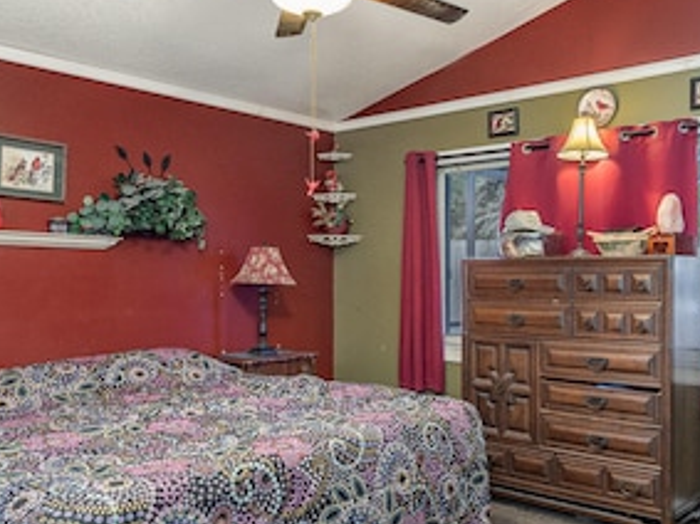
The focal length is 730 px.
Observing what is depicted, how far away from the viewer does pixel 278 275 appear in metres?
4.57

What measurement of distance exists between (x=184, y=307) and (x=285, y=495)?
2.44 metres

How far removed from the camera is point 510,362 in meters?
3.77

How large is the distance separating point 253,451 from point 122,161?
2500mm

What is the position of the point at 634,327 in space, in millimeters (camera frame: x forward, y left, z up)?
(3343, -1342, -312)

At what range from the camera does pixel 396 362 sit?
16.3 ft

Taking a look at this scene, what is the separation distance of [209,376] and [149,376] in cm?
31

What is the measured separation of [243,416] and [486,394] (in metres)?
1.47

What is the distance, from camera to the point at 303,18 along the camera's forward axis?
2666mm

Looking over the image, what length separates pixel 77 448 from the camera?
253 centimetres

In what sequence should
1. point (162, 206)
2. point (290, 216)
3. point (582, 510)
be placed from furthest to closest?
1. point (290, 216)
2. point (162, 206)
3. point (582, 510)

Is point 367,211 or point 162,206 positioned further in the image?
point 367,211

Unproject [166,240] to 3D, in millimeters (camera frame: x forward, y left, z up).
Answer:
(4480, 1087, 116)

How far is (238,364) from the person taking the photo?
4.46m

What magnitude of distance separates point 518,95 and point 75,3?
2.46 m

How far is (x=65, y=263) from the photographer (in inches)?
160

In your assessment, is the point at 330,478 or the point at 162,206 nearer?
the point at 330,478

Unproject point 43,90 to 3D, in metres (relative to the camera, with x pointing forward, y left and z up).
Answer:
(4.05, 1.62, 0.90)

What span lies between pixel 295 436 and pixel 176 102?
2727 millimetres

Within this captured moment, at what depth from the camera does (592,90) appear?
13.4 feet

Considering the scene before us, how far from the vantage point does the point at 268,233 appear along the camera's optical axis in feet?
16.5

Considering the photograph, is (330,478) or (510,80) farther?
(510,80)

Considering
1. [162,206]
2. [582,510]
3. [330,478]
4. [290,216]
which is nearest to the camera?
[330,478]
